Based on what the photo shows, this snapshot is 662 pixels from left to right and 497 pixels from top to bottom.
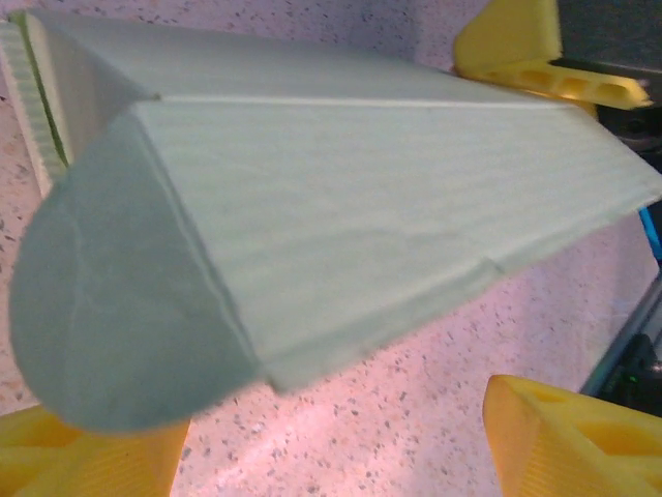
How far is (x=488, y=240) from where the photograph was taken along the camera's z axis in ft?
0.206

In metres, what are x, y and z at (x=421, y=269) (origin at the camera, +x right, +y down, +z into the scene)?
(0.012, 0.003, 0.052)

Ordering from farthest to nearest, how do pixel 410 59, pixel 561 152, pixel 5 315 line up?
pixel 410 59
pixel 5 315
pixel 561 152

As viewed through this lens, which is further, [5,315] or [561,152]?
[5,315]

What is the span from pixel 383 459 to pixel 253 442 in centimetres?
7.3

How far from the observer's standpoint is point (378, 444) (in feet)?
0.662

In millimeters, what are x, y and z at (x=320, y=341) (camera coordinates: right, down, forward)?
(-1, 9, 39)

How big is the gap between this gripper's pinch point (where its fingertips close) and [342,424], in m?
0.111

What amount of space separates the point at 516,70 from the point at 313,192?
115 mm

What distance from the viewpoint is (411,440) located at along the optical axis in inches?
8.44

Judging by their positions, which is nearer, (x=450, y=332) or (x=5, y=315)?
(x=5, y=315)

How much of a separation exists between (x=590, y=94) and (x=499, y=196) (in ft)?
0.309

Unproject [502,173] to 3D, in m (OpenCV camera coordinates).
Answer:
(0.034, -0.015, 0.080)

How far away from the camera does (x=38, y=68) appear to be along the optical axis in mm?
111

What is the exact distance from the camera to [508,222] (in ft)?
0.227

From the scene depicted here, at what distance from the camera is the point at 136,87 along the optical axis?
56 millimetres

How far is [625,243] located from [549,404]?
49.6 centimetres

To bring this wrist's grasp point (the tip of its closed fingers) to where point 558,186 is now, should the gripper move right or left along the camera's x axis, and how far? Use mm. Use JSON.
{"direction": "right", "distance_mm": 48}

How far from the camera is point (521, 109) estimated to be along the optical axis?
11.0cm

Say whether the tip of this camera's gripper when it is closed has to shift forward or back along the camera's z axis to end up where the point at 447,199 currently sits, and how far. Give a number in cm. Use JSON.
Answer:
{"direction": "back", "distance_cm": 2.7}

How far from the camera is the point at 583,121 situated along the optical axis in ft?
0.420

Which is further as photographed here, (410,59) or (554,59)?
(410,59)

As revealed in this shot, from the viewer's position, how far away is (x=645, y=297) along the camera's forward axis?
18.47 inches

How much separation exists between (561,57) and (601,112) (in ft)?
0.186

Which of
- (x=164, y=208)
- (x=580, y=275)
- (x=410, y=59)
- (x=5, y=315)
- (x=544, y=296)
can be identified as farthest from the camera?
(x=580, y=275)

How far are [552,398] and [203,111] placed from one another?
0.260 ft

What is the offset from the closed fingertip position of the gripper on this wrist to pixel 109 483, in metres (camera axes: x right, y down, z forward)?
(-0.037, 0.003, -0.030)
